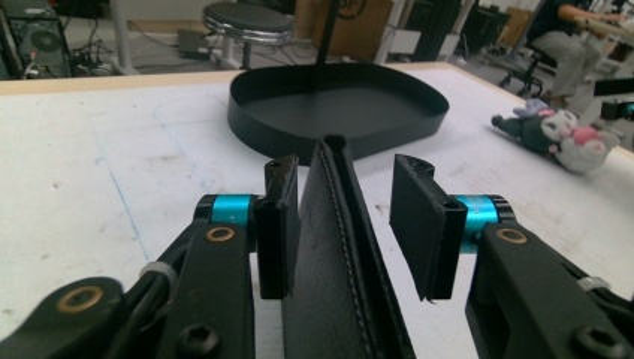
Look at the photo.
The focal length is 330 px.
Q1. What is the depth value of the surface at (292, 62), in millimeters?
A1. Looks like 2341mm.

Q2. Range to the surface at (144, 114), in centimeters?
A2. Maybe 30.2cm.

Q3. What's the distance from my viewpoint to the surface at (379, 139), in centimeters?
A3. 32.3cm from the camera.

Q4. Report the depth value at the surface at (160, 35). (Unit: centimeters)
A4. Approximately 217.5cm.

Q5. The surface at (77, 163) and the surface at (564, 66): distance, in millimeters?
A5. 3175mm

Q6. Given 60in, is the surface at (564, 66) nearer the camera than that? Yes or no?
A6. no

